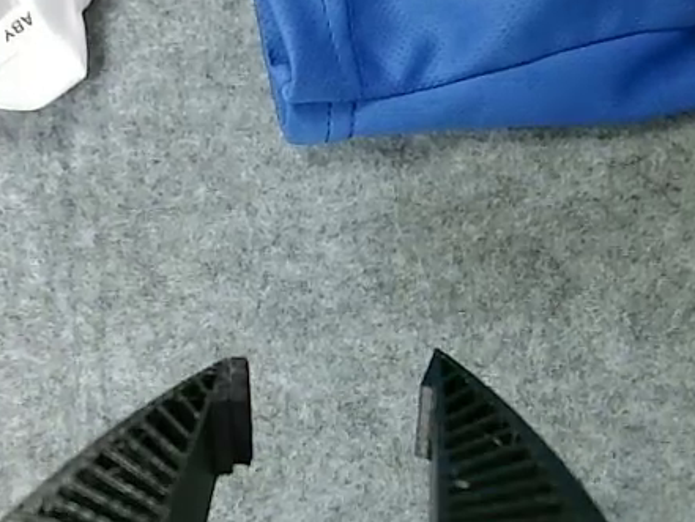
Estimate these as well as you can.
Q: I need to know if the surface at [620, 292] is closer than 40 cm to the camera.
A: Yes.
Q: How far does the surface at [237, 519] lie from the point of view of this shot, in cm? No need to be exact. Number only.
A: 19
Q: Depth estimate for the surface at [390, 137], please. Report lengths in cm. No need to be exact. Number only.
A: 19
